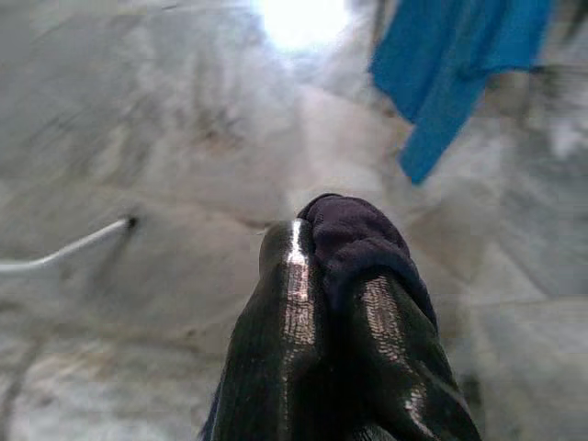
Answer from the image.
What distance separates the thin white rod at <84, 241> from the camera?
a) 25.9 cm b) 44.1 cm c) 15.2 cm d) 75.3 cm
d
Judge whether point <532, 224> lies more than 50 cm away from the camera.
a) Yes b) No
a
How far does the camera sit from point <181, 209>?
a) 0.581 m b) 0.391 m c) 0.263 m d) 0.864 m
d
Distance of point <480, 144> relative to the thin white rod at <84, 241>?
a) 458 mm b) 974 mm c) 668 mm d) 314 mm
b
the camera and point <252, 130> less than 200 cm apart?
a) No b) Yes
b
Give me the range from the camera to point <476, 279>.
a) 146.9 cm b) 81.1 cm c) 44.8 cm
b
